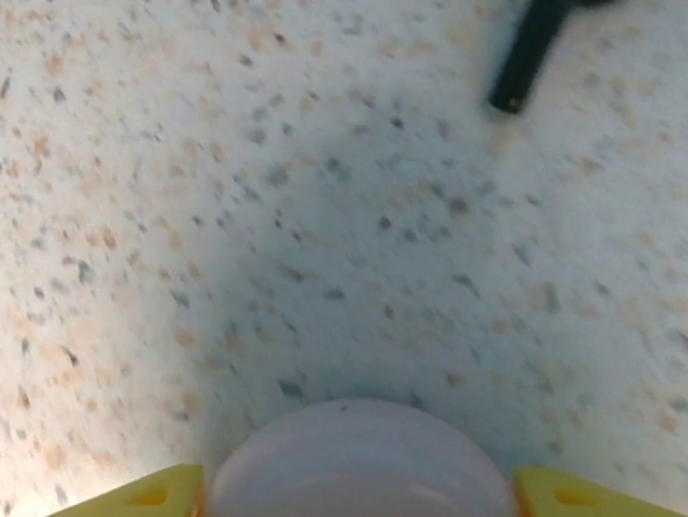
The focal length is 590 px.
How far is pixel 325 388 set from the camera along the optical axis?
9.8 cm

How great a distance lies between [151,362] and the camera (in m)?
0.100

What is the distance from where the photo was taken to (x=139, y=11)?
0.094 metres

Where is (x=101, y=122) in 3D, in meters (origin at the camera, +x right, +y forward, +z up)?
(-0.039, 0.097, 0.022)

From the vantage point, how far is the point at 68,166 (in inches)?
3.86

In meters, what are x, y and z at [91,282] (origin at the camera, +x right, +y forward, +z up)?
(-0.043, 0.100, -0.004)

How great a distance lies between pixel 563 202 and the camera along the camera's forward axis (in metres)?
0.091

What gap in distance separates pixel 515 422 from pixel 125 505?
61 millimetres

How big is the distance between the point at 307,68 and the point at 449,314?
0.045 meters

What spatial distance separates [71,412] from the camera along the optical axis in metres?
0.103

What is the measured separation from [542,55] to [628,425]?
60mm

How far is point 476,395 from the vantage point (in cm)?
9.6

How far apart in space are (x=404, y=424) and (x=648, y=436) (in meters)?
0.045

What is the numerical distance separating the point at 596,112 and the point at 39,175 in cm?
9.0

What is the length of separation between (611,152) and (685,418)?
45 mm

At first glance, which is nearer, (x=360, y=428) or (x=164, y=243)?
(x=360, y=428)

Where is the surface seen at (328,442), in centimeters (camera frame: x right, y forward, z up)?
(-0.2, 7.6, -2.4)

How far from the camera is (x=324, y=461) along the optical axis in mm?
75

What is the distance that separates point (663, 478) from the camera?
0.095 meters
